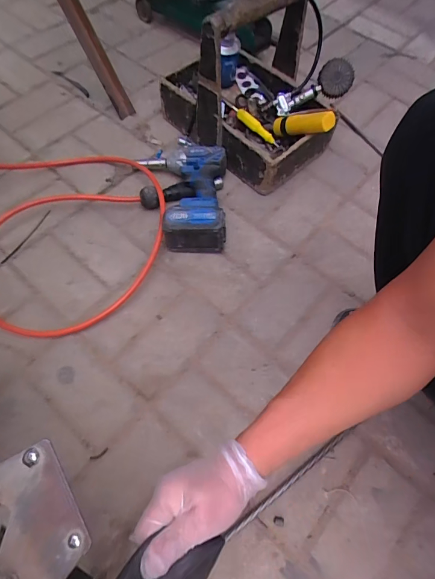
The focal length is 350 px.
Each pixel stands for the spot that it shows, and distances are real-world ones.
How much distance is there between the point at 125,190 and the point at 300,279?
16.29 inches

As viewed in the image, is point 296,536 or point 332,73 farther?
point 332,73

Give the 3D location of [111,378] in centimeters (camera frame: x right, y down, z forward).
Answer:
(-17.4, 14.6, 57.3)

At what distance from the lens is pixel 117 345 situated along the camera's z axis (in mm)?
599

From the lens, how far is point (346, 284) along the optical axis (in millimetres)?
666

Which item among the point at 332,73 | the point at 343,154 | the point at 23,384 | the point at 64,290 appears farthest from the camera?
the point at 343,154

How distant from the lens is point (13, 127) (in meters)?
0.806

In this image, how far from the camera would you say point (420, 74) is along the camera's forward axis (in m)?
1.047

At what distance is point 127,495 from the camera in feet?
1.646

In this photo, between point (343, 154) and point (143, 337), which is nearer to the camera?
point (143, 337)

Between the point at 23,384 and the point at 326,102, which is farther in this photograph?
the point at 326,102

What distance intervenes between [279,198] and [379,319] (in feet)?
1.569

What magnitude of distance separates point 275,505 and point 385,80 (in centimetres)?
108.7

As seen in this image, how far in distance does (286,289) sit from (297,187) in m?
0.245

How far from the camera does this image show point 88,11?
1.016 m

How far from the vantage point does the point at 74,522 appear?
27.7cm

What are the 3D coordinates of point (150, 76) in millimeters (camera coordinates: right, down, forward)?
(-171, -544, 891)

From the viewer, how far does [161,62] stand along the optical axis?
88.1 centimetres

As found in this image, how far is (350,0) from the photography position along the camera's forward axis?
1006 mm

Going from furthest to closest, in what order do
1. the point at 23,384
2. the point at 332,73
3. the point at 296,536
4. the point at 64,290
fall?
the point at 332,73 → the point at 64,290 → the point at 23,384 → the point at 296,536

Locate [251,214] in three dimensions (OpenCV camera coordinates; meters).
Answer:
(0.071, -0.157, 0.731)

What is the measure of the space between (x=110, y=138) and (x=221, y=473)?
0.737 m

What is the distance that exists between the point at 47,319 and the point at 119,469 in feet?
0.912
